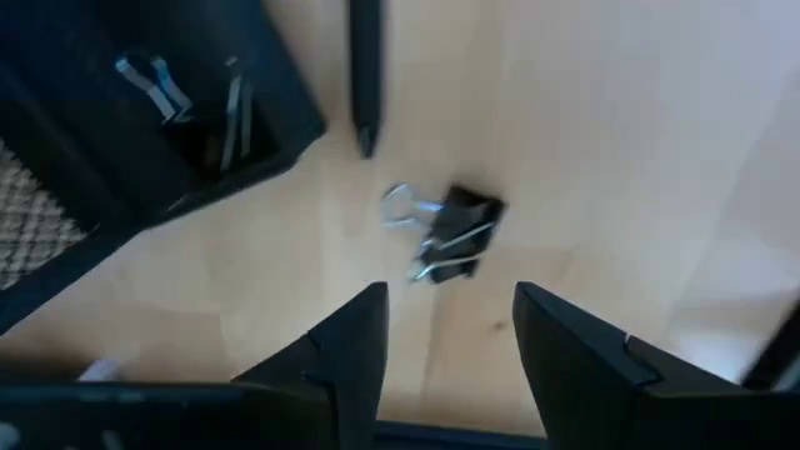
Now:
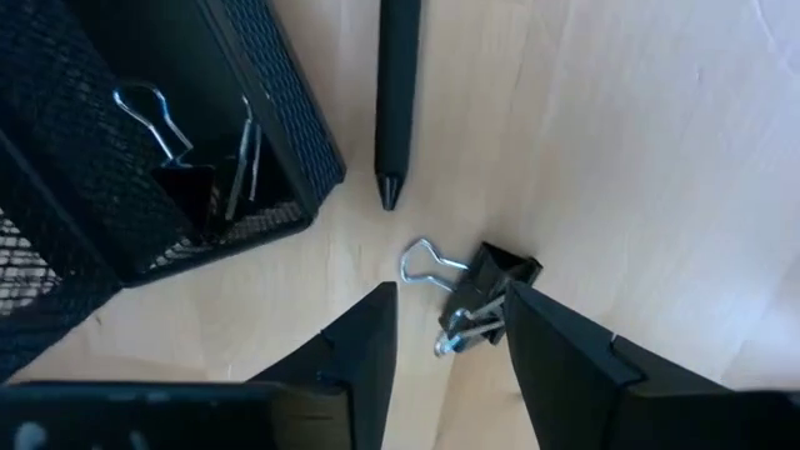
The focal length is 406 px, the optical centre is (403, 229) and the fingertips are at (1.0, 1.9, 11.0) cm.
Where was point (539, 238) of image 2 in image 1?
[504, 179]
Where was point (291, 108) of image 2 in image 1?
[275, 71]
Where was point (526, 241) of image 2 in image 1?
[493, 182]
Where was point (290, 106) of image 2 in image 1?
[274, 70]
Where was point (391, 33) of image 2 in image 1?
[357, 1]
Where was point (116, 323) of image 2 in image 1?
[134, 268]
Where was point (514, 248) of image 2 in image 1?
[482, 187]
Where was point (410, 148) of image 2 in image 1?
[383, 103]
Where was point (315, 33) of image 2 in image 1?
[291, 4]
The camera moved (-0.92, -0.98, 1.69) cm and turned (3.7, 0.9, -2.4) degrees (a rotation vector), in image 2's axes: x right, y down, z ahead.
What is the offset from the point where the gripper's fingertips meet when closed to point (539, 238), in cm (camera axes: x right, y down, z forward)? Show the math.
Match in image 1: (504, 179)
Lens distortion: small
Corrected for the turn = (504, 179) rotated by (-3.7, -0.9, 2.4) degrees = (498, 210)
Shift in x = 498 − 539 = -41 px
Pixels from centre = 498 − 403 = 95 px
Depth = (focal length × move right − pixels from centre × move ahead) / shift = (406 × (-0.92) − 95 × 1.69) / (-41) = (-373.52 − 160.55) / (-41) = -534.07 / (-41) = 13.0 cm
Right of the camera = (x − centre x) × depth / focal length = (539 − 403) × 13.0 / 406 = 4.4 cm
Down from the camera = (y − centre y) × depth / focal length = (238 − 229) × 13.0 / 406 = 0.3 cm
Offset = (right, down, depth) − fingertips = (4.4, 0.3, 13.0) − (1.0, 1.9, 11.0) = (3.4, -1.6, 2.0) cm
Between the fingers? no
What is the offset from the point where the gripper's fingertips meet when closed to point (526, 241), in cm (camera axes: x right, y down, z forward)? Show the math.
Match in image 1: (493, 182)
Lens distortion: small
Corrected for the turn = (493, 182) rotated by (-3.7, -0.9, 2.4) degrees = (487, 212)
Shift in x = 487 − 526 = -39 px
Pixels from centre = 487 − 403 = 84 px
Depth = (focal length × move right − pixels from centre × move ahead) / shift = (406 × (-0.92) − 84 × 1.69) / (-39) = (-373.52 − 141.96) / (-39) = -515.48 / (-39) = 13.2 cm
Right of the camera = (x − centre x) × depth / focal length = (526 − 403) × 13.2 / 406 = 4.0 cm
Down from the camera = (y − centre y) × depth / focal length = (241 − 229) × 13.2 / 406 = 0.4 cm
Offset = (right, down, depth) − fingertips = (4.0, 0.4, 13.2) − (1.0, 1.9, 11.0) = (3.0, -1.5, 2.2) cm
Between the fingers? no
